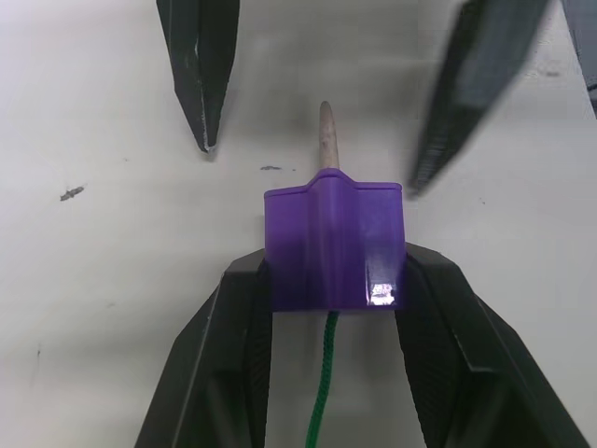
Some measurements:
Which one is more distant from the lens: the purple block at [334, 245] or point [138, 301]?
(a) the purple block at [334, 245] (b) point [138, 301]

(b) point [138, 301]

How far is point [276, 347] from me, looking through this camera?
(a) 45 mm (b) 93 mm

(b) 93 mm

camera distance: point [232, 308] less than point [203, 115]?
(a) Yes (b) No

(a) Yes

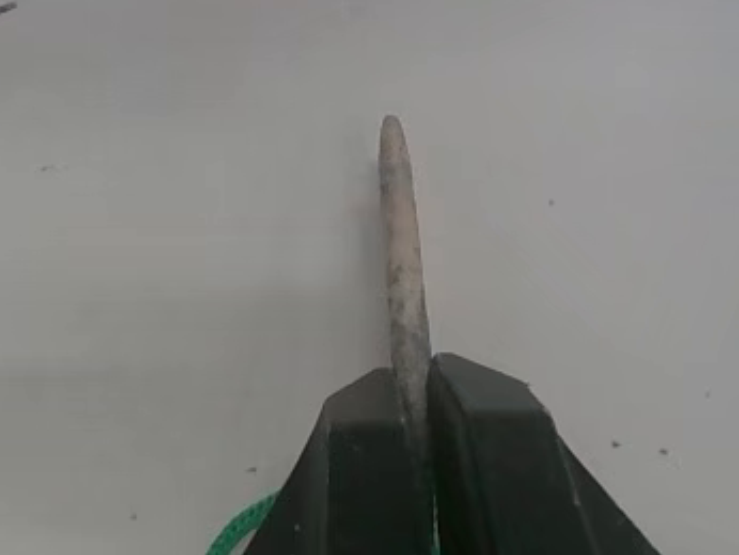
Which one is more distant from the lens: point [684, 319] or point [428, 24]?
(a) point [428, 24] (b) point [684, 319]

(a) point [428, 24]

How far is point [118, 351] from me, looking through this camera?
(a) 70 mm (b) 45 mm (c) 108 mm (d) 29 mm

(c) 108 mm

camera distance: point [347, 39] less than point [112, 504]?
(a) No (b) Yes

(a) No

